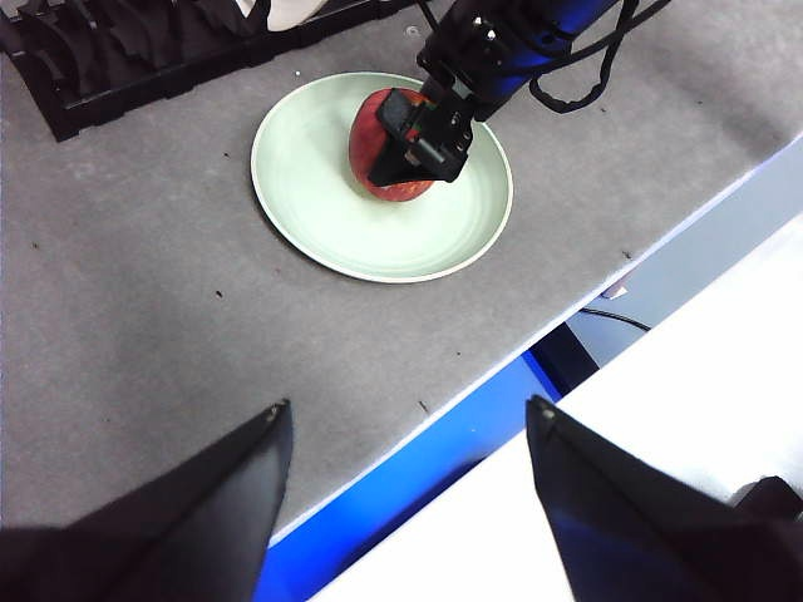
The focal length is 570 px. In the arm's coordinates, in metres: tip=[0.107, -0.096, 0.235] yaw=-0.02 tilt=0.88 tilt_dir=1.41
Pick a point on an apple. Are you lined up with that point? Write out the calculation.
Apple: pixel (366, 138)
Spot straight below the gripper: (346, 541)
Error right in the image ≈ -0.004 m
Error up in the image ≈ 0.253 m
Image right, in the arm's axes = (cos(yaw), sin(yaw)) = (cos(-0.02), sin(-0.02)) = (1.000, -0.020)
Image up, in the arm's axes = (-sin(yaw), cos(yaw)) = (0.020, 1.000)
Move = error right * image right + error up * image up = -0.004 * (1.000, -0.020) + 0.253 * (0.020, 1.000) = (0.001, 0.253) m
New position = tip + move = (0.107, -0.096) + (0.001, 0.253) = (0.108, 0.157) m
Distance to move = sqrt(0.001^2 + 0.253^2) = 0.253 m
Lined up (within 0.02 m)? 0.253 >= 0.02, so no
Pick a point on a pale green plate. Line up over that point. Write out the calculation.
Pale green plate: pixel (366, 237)
Spot straight below the gripper: (346, 541)
Error right in the image ≈ 0.003 m
Error up in the image ≈ 0.210 m
Image right, in the arm's axes = (cos(yaw), sin(yaw)) = (cos(-0.02), sin(-0.02)) = (1.000, -0.020)
Image up, in the arm's axes = (-sin(yaw), cos(yaw)) = (0.020, 1.000)
Move = error right * image right + error up * image up = 0.003 * (1.000, -0.020) + 0.210 * (0.020, 1.000) = (0.007, 0.210) m
New position = tip + move = (0.107, -0.096) + (0.007, 0.210) = (0.114, 0.114) m
Distance to move = sqrt(0.007^2 + 0.210^2) = 0.210 m
Lined up already (within 0.02 m)? 0.210 >= 0.02, so no
